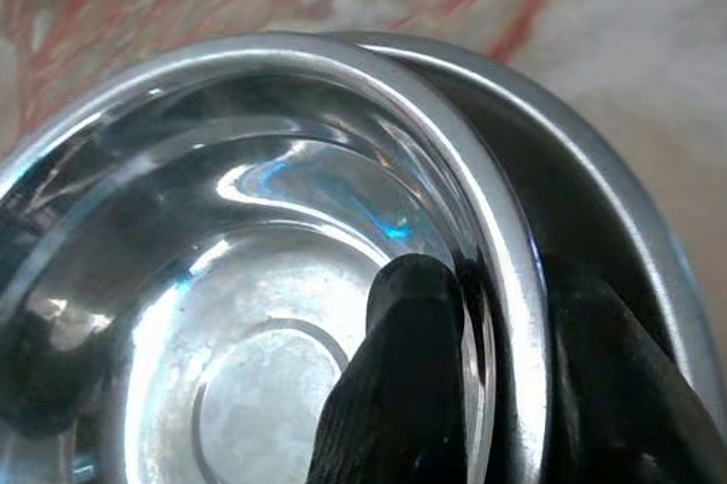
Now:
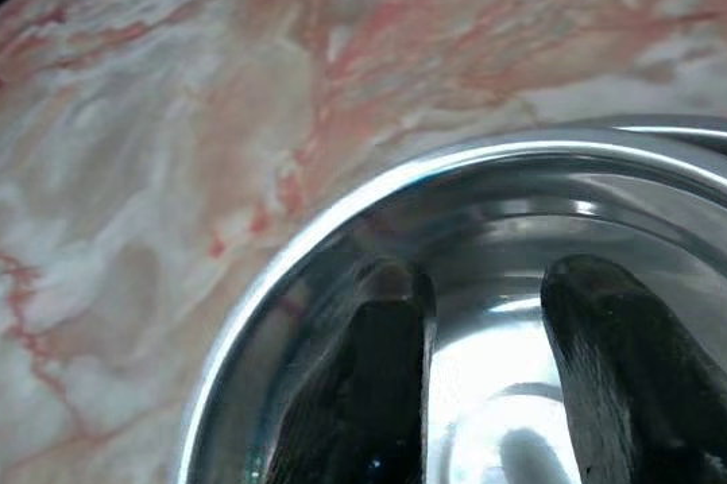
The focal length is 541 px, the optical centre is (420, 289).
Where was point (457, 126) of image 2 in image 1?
hidden
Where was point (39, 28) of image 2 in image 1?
out of view
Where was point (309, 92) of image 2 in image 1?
[15, 89]
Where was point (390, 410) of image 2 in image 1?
on the gripper
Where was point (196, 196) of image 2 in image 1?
out of view
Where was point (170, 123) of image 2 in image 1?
out of view
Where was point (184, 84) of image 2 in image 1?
out of view
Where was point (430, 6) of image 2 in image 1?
out of view
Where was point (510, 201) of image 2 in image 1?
[117, 172]
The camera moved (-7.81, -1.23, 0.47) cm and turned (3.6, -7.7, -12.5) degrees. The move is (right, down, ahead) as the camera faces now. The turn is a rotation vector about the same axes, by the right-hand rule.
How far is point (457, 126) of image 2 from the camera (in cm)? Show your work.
In image 1: hidden, so can't triangulate
Depth ≈ 23.1 cm
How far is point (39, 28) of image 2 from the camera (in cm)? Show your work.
In image 1: out of view, so can't triangulate
Depth ≈ 50.3 cm
